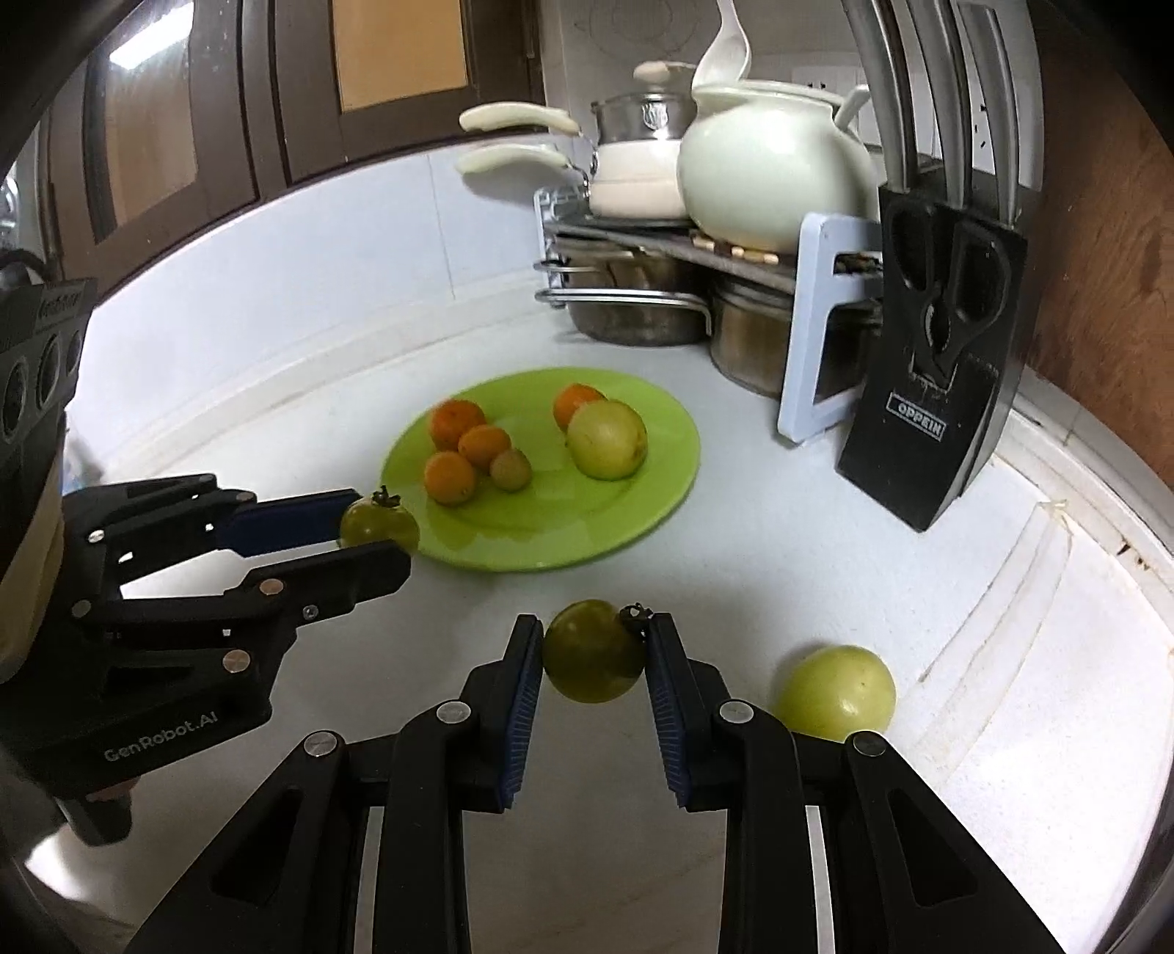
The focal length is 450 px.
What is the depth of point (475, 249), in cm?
49.1
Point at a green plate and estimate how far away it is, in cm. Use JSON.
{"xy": [569, 518], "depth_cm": 26.5}
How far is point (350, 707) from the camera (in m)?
0.19
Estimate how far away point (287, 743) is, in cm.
16.9
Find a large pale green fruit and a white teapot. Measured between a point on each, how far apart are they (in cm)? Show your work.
Large pale green fruit: at (605, 435), depth ~ 26.5 cm
White teapot: at (768, 153), depth ~ 20.4 cm
Gap across the image ~ 20.5 cm
Depth gap = 26.5 - 20.4 = 6.1 cm
Straight-line distance = sqrt(gap across the image**2 + depth gap**2) = sqrt(20.5**2 + 6.1**2) = 21.4 cm
